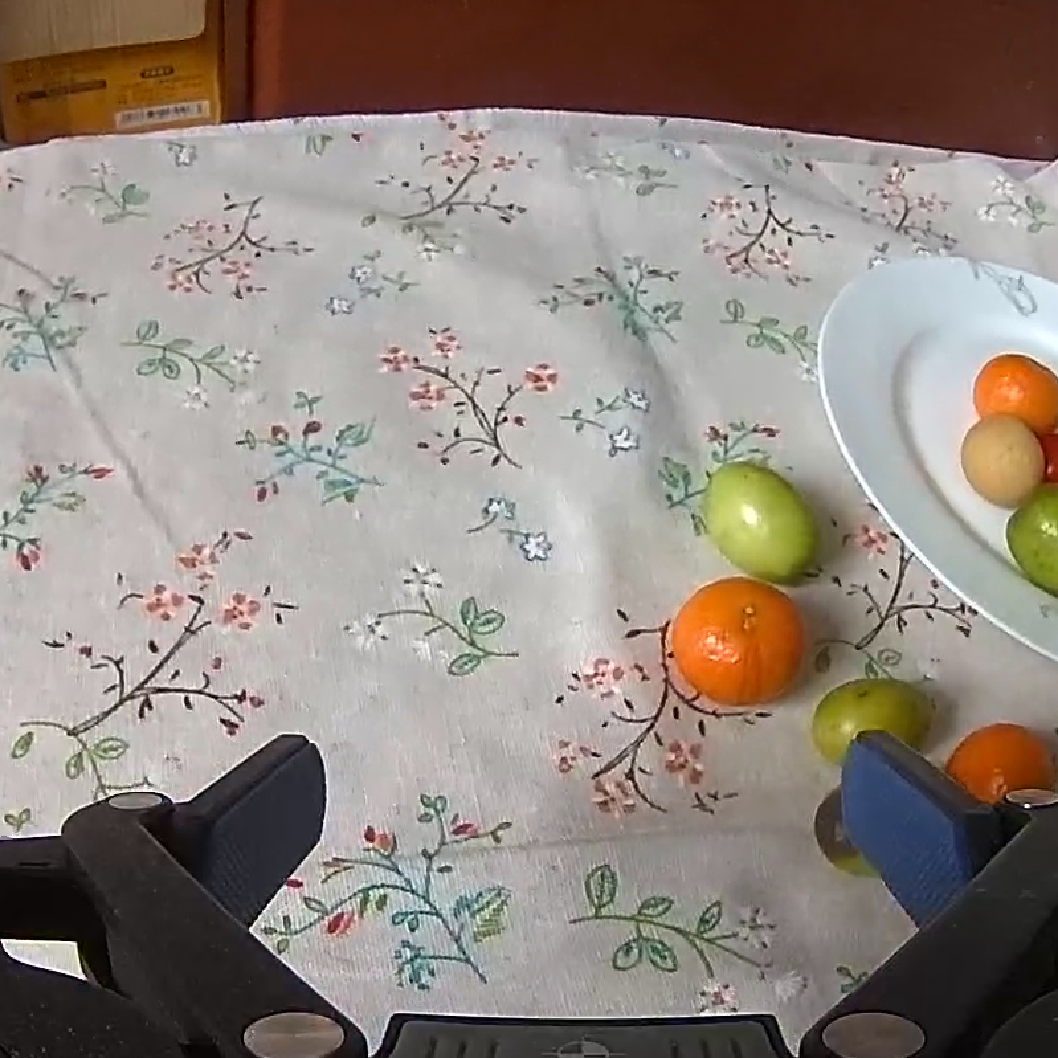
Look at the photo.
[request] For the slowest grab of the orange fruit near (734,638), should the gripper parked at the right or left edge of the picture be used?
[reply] left
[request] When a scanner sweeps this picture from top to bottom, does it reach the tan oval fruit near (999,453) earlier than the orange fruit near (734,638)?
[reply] yes
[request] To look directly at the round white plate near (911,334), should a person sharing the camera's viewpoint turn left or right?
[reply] right
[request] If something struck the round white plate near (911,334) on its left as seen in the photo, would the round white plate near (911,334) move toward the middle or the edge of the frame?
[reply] the edge
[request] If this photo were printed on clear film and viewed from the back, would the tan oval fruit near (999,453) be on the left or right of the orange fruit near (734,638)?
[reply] left
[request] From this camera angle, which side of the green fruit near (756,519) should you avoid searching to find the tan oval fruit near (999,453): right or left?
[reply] left
